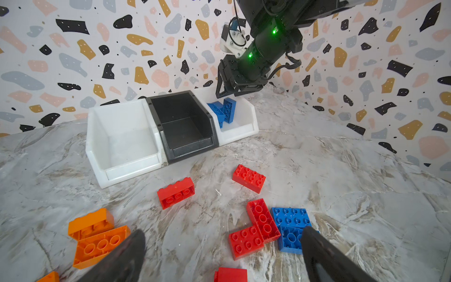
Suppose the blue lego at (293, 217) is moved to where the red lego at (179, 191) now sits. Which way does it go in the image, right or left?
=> left
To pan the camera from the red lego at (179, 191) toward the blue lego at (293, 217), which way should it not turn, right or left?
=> left
